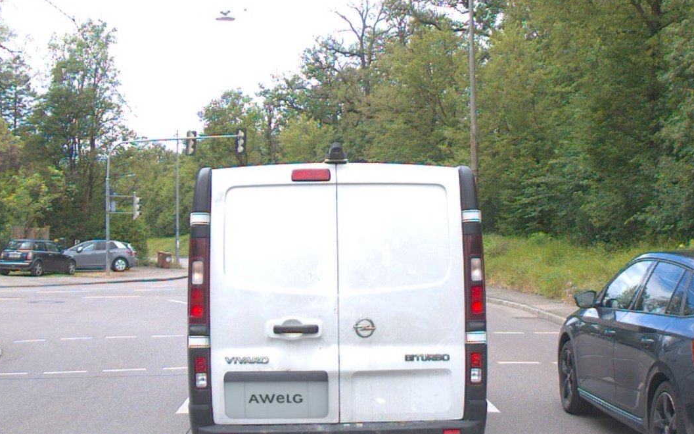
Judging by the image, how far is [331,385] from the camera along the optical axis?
6.03m

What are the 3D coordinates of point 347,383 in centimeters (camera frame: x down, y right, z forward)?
(90, 0, 603)

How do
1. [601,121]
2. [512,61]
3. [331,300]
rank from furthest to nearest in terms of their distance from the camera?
[512,61] → [601,121] → [331,300]

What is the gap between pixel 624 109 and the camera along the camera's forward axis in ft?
98.2

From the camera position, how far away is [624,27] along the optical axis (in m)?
30.6

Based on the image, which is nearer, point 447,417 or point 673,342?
point 447,417

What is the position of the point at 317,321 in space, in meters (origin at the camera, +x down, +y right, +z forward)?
(0.57, -0.17, 6.00)

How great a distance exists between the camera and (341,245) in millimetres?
6070

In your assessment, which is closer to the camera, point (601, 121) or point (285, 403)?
point (285, 403)

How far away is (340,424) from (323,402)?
0.15 m

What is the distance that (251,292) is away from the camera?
239 inches

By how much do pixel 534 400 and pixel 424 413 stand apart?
430cm

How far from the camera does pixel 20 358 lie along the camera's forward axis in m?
14.2

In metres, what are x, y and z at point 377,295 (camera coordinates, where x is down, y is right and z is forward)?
(0.43, 0.18, 6.07)

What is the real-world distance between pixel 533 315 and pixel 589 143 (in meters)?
11.2

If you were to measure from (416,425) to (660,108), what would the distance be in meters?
24.7

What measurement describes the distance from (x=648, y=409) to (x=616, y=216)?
90.4 ft

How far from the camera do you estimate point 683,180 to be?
83.3ft

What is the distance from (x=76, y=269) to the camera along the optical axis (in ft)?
146

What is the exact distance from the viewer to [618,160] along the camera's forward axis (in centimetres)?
3011

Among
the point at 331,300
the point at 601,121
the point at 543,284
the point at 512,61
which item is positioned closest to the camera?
the point at 331,300

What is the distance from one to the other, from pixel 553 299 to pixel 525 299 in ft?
2.49
